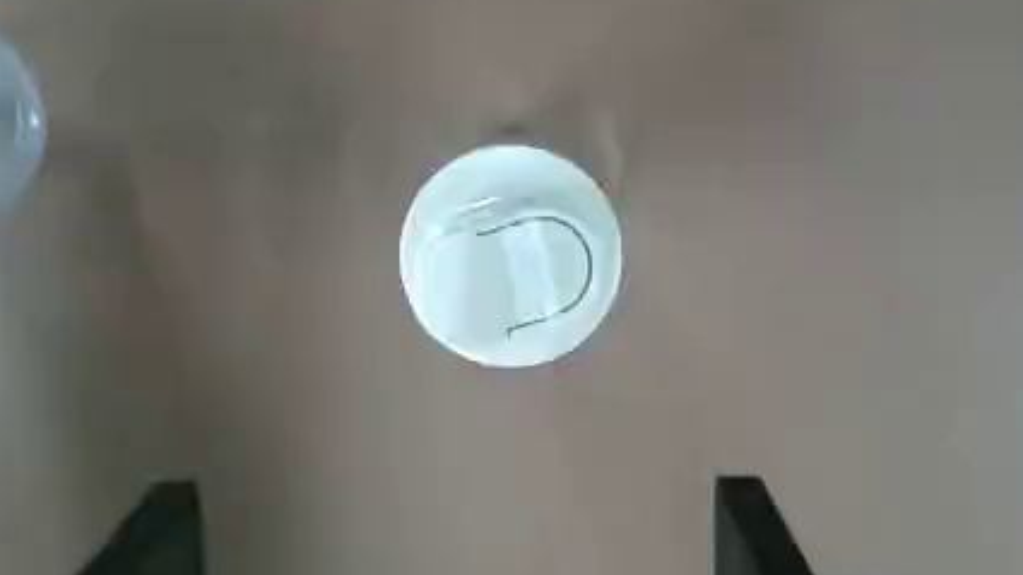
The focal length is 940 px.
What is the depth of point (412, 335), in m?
0.470
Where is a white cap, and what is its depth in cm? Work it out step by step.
Pixel: (511, 236)
Edge pixels: (400, 256), (619, 256)
Apparent size = 619 - 400 = 219 px
True size ≈ 5.3 cm
Distance from the camera = focal length * true size / apparent size = 940 * 5.3 / 219 = 22.7 cm
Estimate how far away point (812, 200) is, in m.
0.465
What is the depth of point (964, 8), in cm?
46.0
